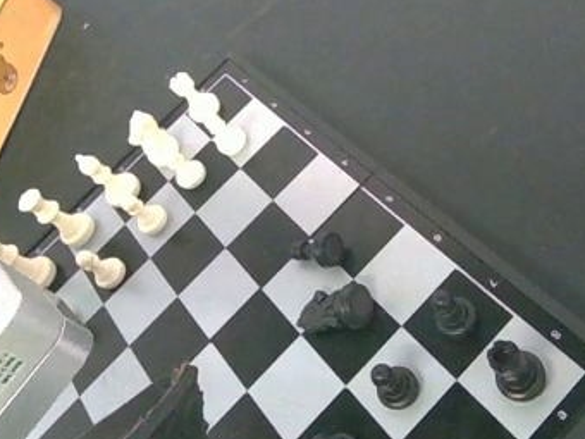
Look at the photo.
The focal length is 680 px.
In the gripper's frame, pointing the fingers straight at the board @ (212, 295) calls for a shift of 0.08 m left and 0.11 m down.
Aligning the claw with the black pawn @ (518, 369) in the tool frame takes 0.04 m right and 0.08 m down.
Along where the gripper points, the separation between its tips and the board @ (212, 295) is 0.18 m.
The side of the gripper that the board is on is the left.
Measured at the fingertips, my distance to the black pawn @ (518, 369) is 0.14 m.
